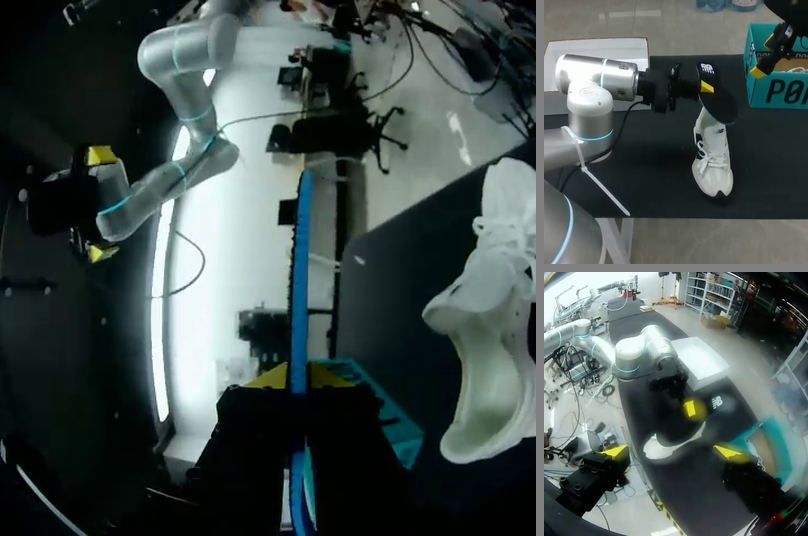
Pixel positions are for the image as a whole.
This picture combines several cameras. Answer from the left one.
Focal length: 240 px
how far away is the spot at pixel (423, 450) from the camera in this shot
Answer: 0.24 metres from the camera.
Need depth of the spot at pixel (238, 129) from the camera.
Answer: 3.36 metres or so.
Identify whichever of the spot at pixel (155, 221) and the spot at pixel (411, 104) lies farther from the camera.
Answer: The spot at pixel (155, 221) is further.
What is the depth value of the spot at pixel (170, 215)?
Answer: Close to 3.02 metres.
How far away does the spot at pixel (257, 210) sit from the point where this was shot?
Answer: 3.23 metres from the camera.
Now find how far the spot at pixel (170, 215) is from the spot at pixel (238, 129).
Answer: Estimated: 1.78 metres.
